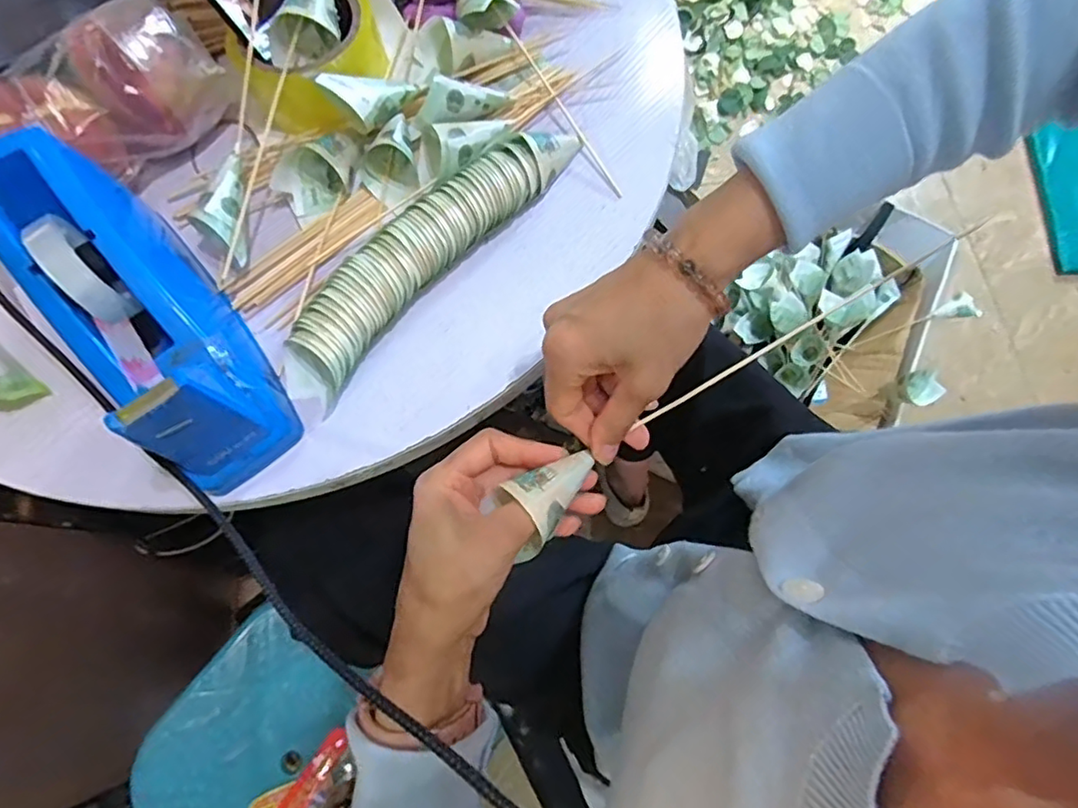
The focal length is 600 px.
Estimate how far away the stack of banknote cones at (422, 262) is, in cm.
40.0
